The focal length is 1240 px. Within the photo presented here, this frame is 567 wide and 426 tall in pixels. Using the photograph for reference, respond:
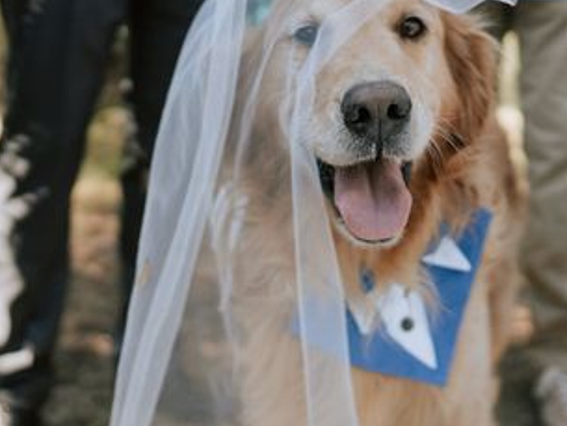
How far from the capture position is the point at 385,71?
7.46 ft

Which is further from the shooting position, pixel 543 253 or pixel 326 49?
pixel 543 253

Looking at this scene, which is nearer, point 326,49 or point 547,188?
point 326,49

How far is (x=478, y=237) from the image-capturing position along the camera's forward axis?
2674 millimetres

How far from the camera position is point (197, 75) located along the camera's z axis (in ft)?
7.37

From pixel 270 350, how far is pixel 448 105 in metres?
0.62

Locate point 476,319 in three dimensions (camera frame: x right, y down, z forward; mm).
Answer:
(428, 235, 2730)

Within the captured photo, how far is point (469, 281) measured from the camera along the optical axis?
104 inches

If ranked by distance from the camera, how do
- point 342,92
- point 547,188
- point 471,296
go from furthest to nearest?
point 547,188 → point 471,296 → point 342,92

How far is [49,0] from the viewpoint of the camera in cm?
307

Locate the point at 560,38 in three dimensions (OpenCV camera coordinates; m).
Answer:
(0.78, -0.49, 3.46)

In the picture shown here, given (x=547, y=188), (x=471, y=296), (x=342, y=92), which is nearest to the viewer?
(x=342, y=92)

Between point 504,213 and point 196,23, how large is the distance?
1.07 m

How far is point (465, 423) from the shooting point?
8.84ft

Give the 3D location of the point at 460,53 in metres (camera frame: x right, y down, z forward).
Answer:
(0.37, -0.33, 2.59)

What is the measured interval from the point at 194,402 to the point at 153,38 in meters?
1.22

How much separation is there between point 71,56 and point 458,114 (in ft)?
3.40

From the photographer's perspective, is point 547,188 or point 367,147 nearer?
point 367,147

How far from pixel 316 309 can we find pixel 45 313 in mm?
1225

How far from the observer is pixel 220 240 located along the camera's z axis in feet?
8.09

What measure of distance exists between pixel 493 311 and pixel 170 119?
50.1 inches

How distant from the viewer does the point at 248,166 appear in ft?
8.20

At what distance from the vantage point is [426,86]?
2.39 meters
